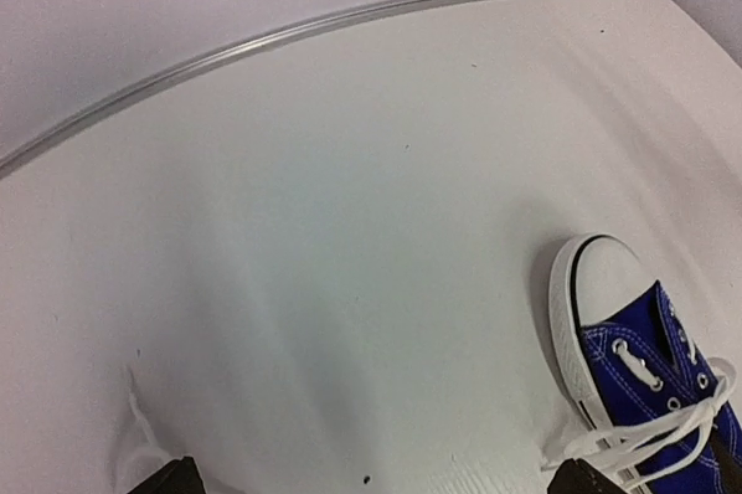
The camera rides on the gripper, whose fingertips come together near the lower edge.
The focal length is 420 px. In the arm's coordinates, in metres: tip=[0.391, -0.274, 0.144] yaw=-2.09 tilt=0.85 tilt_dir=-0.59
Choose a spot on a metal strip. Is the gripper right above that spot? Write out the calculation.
Metal strip: at (197, 66)
Spot straight below the gripper: (360, 462)
Offset right in the picture ≈ -0.159 m
Offset up in the picture ≈ 0.317 m
Picture right, in the arm's axes = (cos(yaw), sin(yaw)) = (cos(-2.09), sin(-2.09)) = (-0.496, -0.868)
Picture up, in the arm's axes = (-sin(yaw), cos(yaw)) = (0.868, -0.496)
Move = offset right × picture right + offset up × picture up = -0.159 × (-0.496, -0.868) + 0.317 × (0.868, -0.496) = (0.354, -0.019) m
New position = tip + move = (0.391, -0.274) + (0.354, -0.019) = (0.745, -0.293) m
Distance to move = √(0.354² + (-0.019)²) = 0.355 m
Lined up (within 0.02 m)? 0.355 ≥ 0.02, so no
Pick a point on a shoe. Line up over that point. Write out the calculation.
Shoe: at (649, 397)
Spot straight below the gripper: (360, 462)
Offset right in the picture ≈ 0.167 m
Offset up in the picture ≈ 0.025 m
Picture right, in the arm's axes = (cos(yaw), sin(yaw)) = (cos(-2.09), sin(-2.09)) = (-0.496, -0.868)
Picture up, in the arm's axes = (-sin(yaw), cos(yaw)) = (0.868, -0.496)
Move = offset right × picture right + offset up × picture up = 0.167 × (-0.496, -0.868) + 0.025 × (0.868, -0.496) = (-0.061, -0.157) m
New position = tip + move = (0.391, -0.274) + (-0.061, -0.157) = (0.330, -0.431) m
Distance to move = √((-0.061)² + (-0.157)²) = 0.168 m
Already lined up (within 0.02 m)? 0.168 ≥ 0.02, so no
